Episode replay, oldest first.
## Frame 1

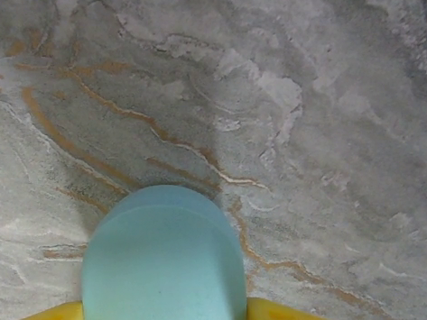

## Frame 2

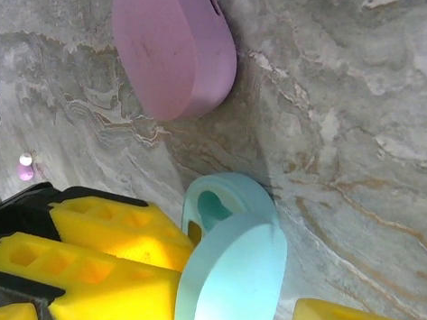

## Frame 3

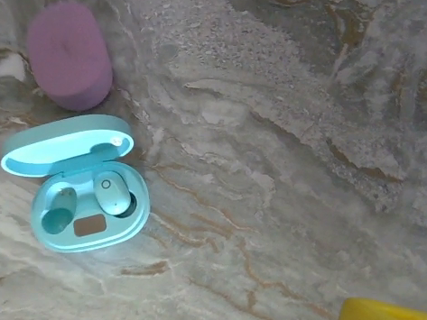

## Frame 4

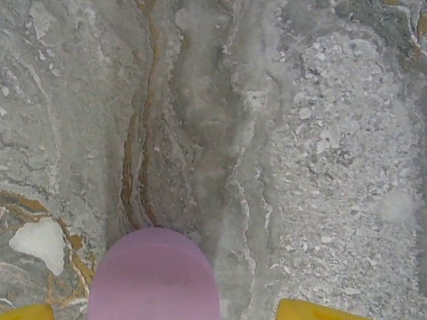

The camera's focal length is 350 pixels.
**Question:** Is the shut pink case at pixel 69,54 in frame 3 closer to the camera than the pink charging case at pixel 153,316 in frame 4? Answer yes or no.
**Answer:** no

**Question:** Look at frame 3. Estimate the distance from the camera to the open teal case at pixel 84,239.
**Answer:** 0.165 metres

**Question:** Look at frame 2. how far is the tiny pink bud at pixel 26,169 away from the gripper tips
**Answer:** 0.307 metres

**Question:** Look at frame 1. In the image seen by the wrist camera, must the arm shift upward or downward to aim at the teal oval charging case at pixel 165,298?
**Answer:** up

